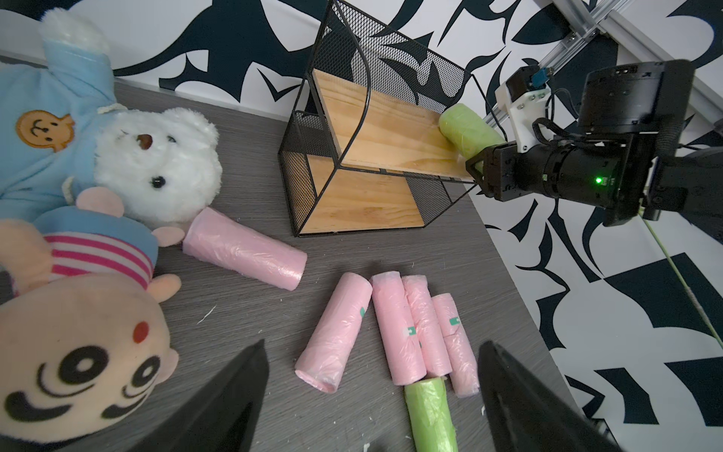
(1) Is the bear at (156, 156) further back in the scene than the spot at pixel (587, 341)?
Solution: No
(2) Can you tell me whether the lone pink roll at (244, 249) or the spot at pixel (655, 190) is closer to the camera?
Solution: The spot at pixel (655, 190), it seems.
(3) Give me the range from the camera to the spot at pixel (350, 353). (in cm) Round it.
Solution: 35 cm or so.
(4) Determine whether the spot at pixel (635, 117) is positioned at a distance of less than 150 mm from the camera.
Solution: No
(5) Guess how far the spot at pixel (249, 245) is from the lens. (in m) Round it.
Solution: About 0.31 m.
